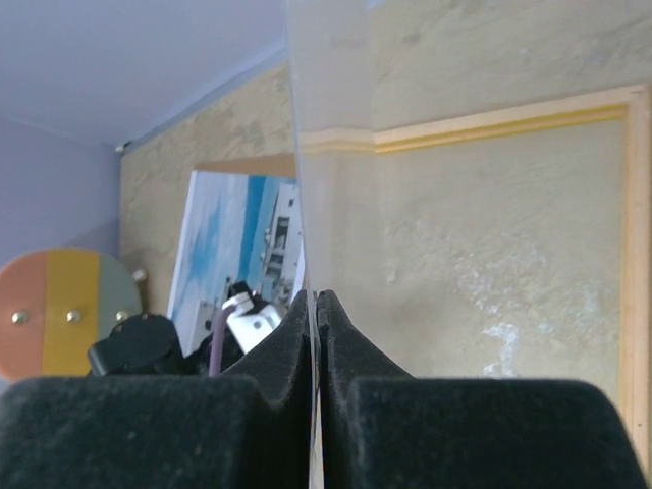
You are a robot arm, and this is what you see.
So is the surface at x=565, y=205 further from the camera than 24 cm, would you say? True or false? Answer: True
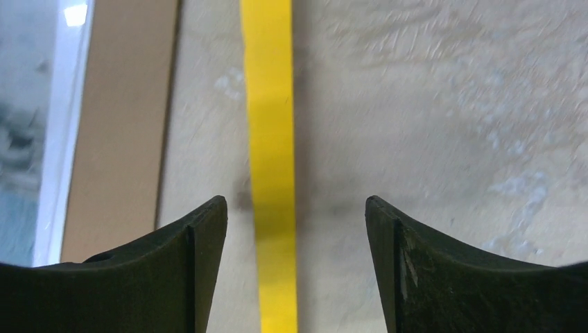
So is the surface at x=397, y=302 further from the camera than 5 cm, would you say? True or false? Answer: True
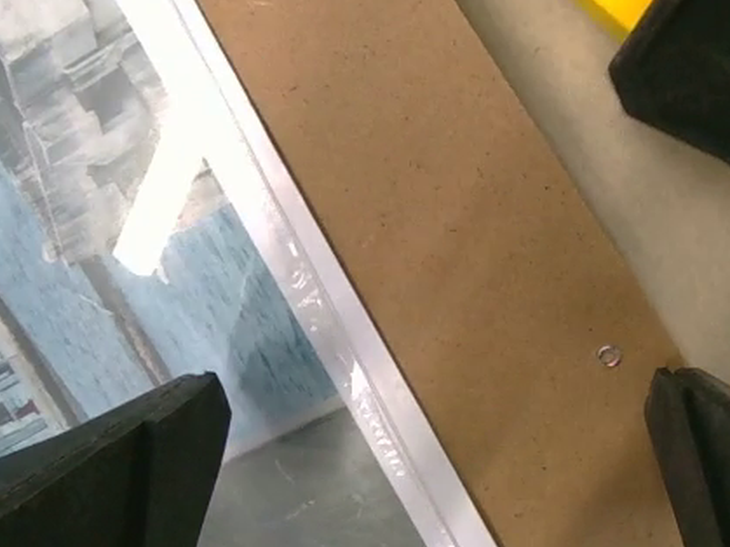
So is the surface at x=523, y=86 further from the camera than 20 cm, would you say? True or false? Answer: False
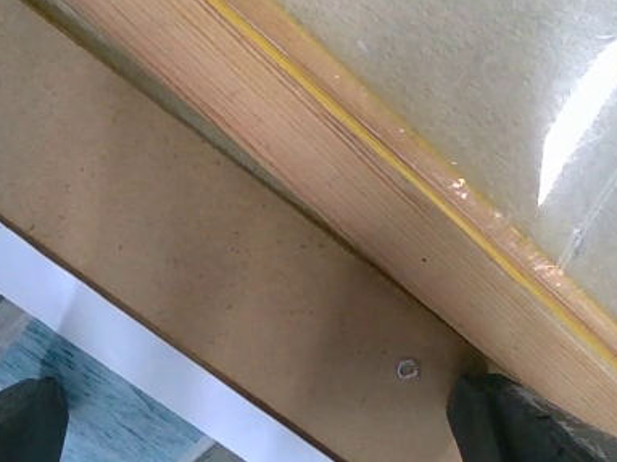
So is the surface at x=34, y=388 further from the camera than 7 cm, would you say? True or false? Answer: True
